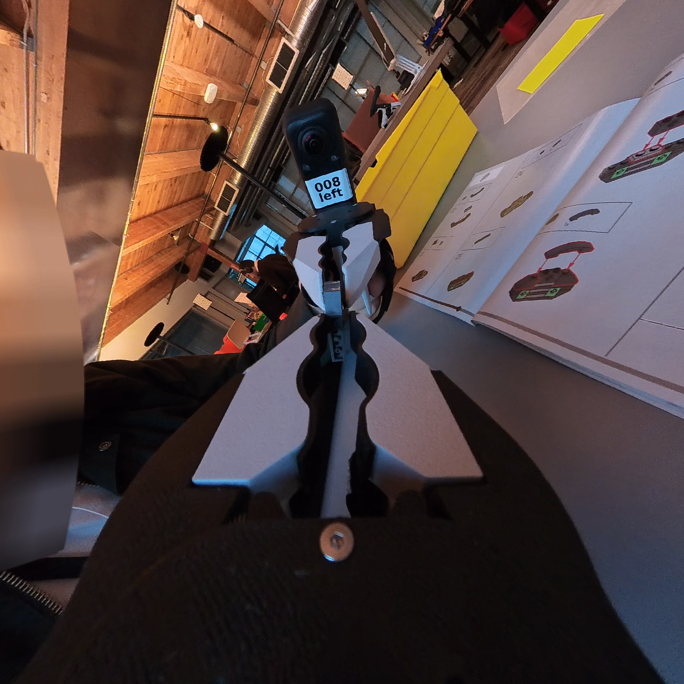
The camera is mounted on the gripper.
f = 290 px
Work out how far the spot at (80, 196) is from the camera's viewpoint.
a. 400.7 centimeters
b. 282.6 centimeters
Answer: b
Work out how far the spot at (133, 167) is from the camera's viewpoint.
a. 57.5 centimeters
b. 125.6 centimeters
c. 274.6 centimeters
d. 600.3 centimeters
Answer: c
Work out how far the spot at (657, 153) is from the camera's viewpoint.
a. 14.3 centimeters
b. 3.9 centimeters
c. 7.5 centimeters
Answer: a
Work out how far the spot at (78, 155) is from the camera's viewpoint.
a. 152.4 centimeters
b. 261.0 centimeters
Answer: b
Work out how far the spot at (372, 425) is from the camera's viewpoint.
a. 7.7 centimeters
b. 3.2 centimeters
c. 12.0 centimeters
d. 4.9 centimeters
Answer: a
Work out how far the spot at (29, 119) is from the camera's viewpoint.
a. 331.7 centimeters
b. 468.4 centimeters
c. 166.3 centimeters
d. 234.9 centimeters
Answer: d
